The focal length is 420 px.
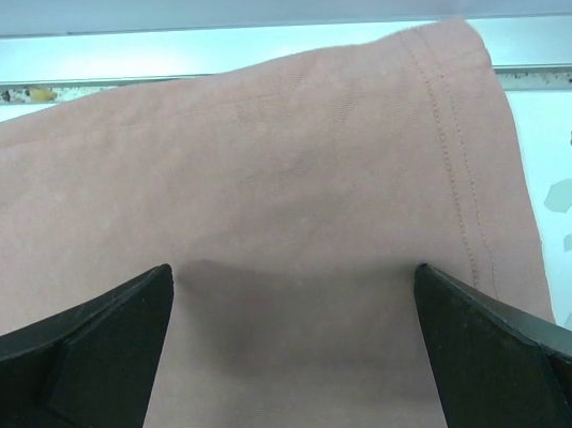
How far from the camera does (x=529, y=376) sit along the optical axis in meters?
0.075

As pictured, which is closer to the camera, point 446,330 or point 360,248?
point 446,330

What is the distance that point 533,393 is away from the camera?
0.074m

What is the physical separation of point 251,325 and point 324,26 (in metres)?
0.117

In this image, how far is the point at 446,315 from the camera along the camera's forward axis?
0.117 meters

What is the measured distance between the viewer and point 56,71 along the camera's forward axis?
6.74 inches

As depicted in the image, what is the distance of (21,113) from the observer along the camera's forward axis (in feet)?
0.561

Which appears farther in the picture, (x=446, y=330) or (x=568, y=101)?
(x=568, y=101)

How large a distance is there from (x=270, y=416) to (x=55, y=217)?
0.370ft

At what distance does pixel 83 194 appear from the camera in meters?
0.165

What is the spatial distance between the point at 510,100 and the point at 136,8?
14.0 centimetres

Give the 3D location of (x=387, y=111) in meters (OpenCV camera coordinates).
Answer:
(0.037, -0.037, 0.154)

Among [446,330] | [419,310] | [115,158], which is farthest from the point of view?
[115,158]

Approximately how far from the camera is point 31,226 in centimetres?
16.7

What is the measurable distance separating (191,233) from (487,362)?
0.108m

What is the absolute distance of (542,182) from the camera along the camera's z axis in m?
0.147

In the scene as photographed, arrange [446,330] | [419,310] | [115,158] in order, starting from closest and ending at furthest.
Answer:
1. [446,330]
2. [419,310]
3. [115,158]

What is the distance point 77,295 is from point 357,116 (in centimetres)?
13.0

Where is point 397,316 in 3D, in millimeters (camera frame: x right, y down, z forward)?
(41, 37, 150)

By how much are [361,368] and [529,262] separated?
7.1 cm

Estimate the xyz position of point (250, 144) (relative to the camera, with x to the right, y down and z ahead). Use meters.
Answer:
(-0.013, -0.026, 0.158)

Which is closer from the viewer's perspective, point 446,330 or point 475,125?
point 446,330

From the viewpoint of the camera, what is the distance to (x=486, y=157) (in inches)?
5.89
